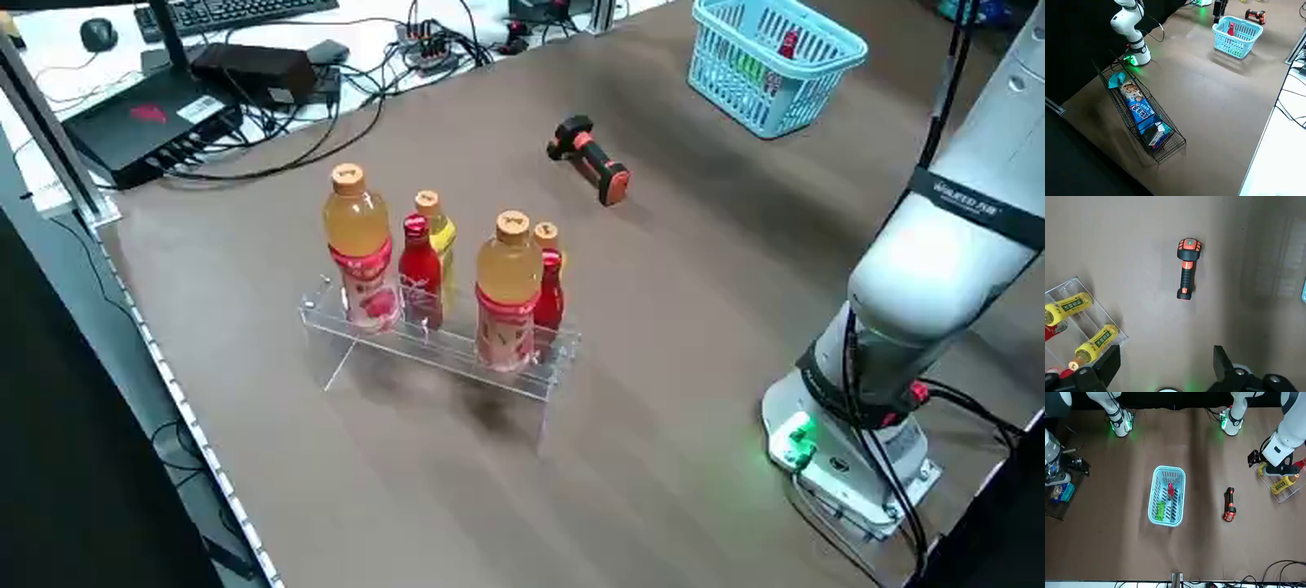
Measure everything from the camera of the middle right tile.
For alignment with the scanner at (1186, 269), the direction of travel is right.
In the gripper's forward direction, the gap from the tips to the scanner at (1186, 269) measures 13.6 in.
